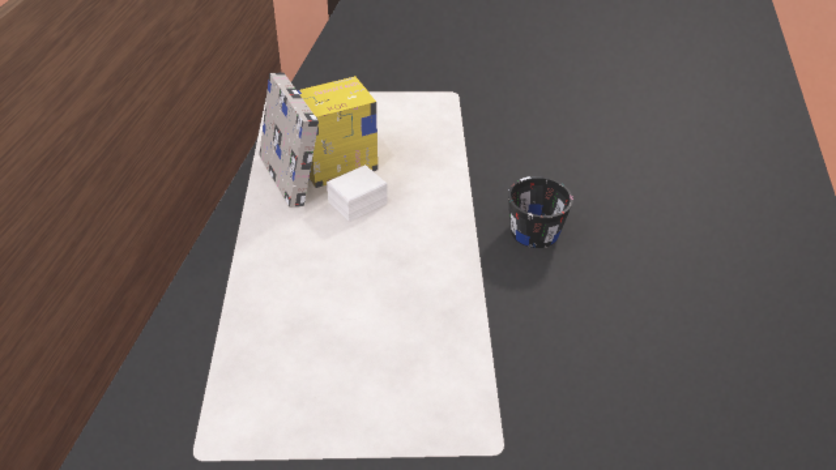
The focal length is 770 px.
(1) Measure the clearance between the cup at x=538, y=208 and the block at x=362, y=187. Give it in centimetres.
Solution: 14.0
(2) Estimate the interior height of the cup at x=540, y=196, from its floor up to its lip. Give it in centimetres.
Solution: 4.9
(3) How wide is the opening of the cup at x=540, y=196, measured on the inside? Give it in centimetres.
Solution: 6.4
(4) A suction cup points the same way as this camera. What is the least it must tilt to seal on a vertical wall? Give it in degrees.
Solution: 42
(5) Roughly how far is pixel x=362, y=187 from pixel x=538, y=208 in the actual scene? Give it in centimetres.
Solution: 20.4
